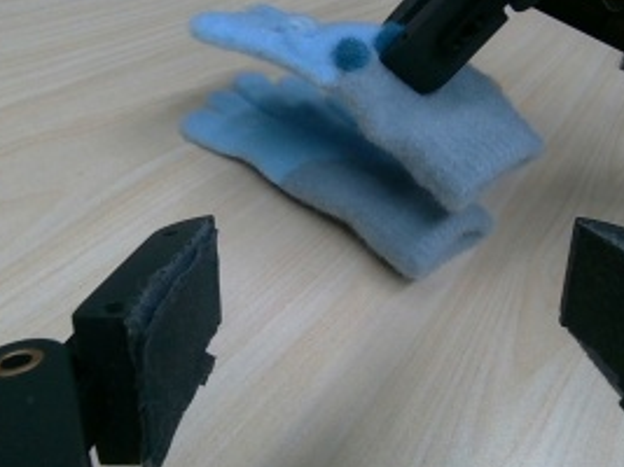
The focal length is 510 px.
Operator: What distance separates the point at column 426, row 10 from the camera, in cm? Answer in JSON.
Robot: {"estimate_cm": 16.1}
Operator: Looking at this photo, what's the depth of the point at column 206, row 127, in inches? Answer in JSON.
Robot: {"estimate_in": 8.6}
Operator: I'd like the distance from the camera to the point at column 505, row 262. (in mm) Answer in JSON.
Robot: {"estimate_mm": 207}
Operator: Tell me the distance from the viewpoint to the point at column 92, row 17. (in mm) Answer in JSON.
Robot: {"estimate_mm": 268}
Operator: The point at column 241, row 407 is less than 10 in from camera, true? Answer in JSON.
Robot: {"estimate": true}
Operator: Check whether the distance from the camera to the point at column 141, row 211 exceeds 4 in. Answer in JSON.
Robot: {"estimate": true}
